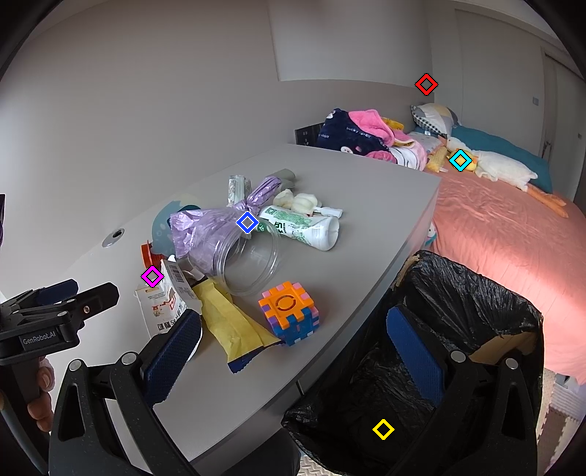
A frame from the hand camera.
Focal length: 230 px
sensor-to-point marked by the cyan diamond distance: 42 inches
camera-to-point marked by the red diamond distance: 62 inches
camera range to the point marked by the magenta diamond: 11 inches
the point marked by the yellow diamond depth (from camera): 11 inches
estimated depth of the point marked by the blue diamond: 11 inches
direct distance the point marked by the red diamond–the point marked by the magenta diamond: 106 inches
